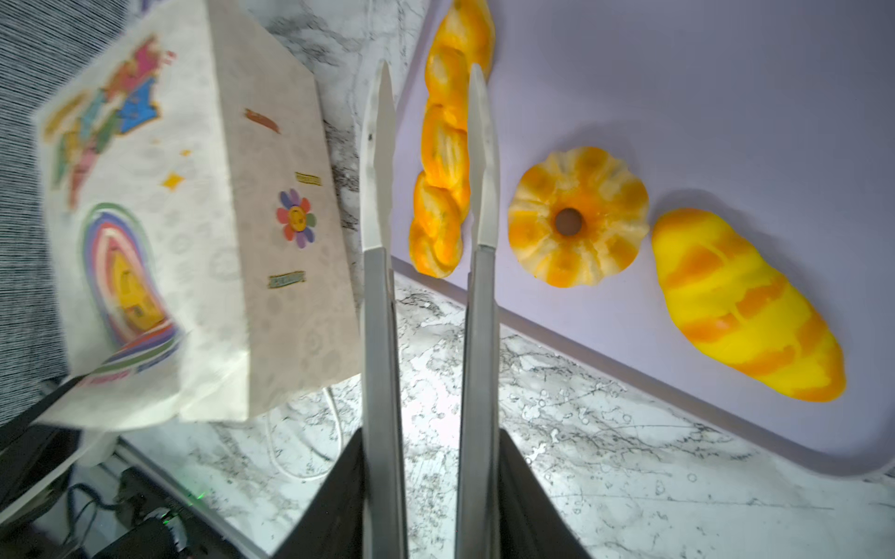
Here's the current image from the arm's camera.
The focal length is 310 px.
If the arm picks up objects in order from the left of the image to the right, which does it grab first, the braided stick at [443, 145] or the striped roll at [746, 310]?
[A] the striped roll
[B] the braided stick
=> B
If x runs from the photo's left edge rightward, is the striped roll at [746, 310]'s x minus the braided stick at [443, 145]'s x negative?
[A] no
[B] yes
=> A
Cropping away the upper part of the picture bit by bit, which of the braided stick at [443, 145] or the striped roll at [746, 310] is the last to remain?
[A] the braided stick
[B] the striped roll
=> B
